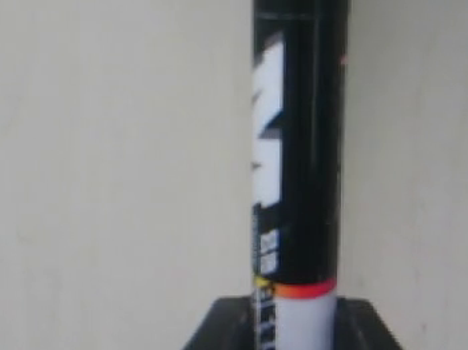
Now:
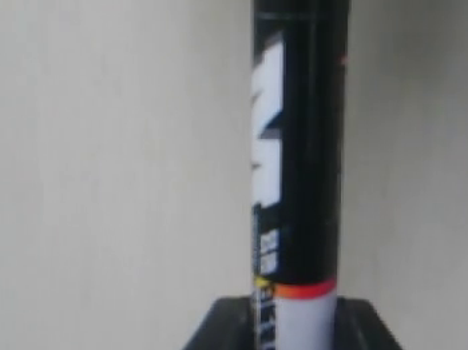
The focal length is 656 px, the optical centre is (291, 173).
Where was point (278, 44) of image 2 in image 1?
moved
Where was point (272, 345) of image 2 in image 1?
moved
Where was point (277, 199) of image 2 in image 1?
moved
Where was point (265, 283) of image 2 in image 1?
moved
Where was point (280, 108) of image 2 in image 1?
moved
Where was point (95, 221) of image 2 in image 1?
out of view
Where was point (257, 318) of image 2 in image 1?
on the gripper
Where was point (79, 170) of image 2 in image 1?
out of view
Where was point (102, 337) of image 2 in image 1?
out of view
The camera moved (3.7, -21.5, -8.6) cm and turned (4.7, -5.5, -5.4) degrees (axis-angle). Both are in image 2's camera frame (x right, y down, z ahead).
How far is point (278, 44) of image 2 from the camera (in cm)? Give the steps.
Same point in image 1: it moved, so can't triangulate
Depth: about 8.5 cm
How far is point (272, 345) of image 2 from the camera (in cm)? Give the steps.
Same point in image 1: it moved, so can't triangulate
Depth: about 9.7 cm
